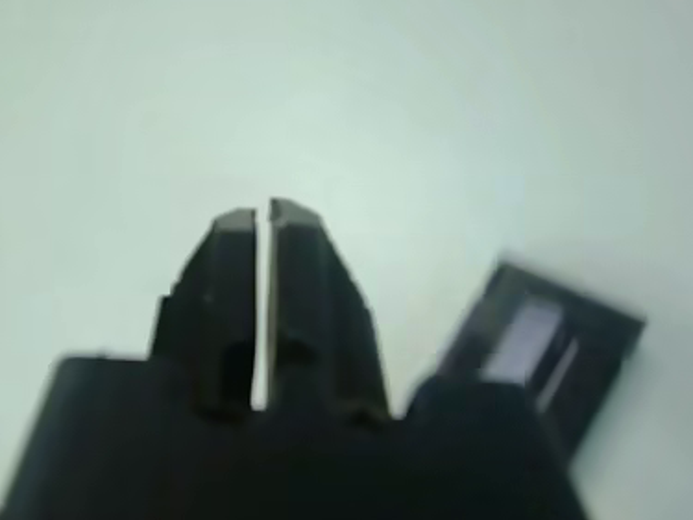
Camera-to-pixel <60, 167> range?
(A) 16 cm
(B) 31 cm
(B)
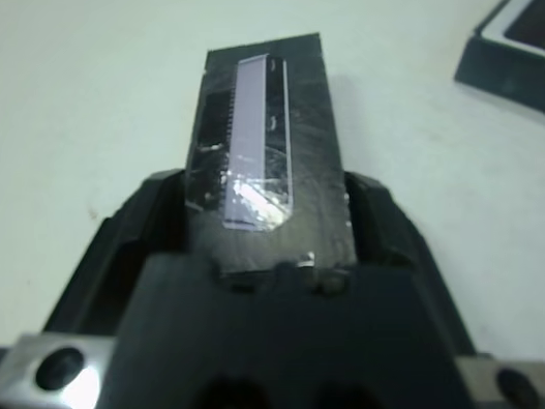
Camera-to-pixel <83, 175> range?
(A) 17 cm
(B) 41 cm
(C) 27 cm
(A)
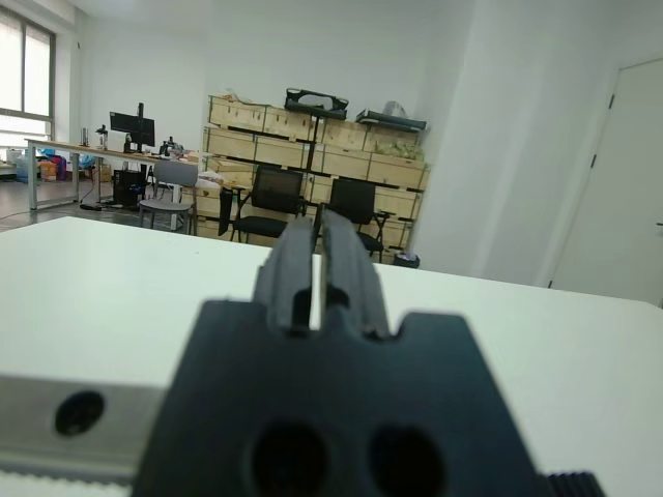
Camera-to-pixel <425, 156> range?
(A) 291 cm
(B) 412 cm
(A)
